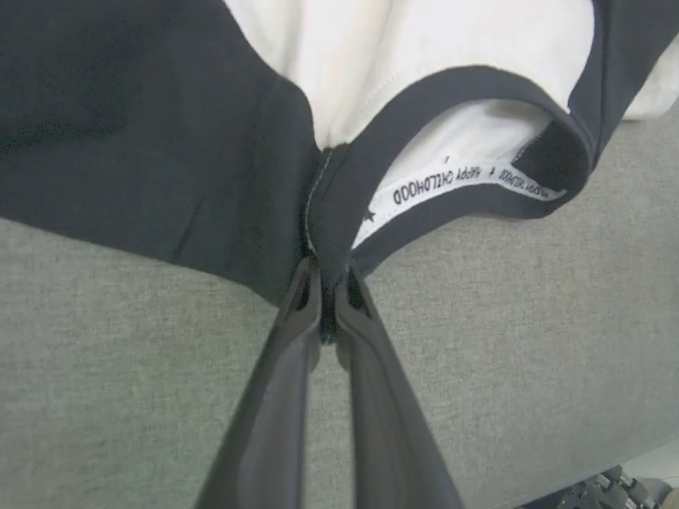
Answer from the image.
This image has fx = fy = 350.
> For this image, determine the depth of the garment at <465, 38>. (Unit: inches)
The camera is 5.2 in from the garment at <465, 38>.
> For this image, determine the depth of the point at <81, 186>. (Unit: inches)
The camera is 4.5 in from the point at <81, 186>.
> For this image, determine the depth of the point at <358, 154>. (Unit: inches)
The camera is 4.3 in from the point at <358, 154>.
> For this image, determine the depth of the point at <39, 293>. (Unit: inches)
The camera is 4.3 in from the point at <39, 293>.
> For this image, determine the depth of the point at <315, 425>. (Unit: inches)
The camera is 5.5 in from the point at <315, 425>.
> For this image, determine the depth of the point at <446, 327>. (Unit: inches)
The camera is 6.3 in from the point at <446, 327>.
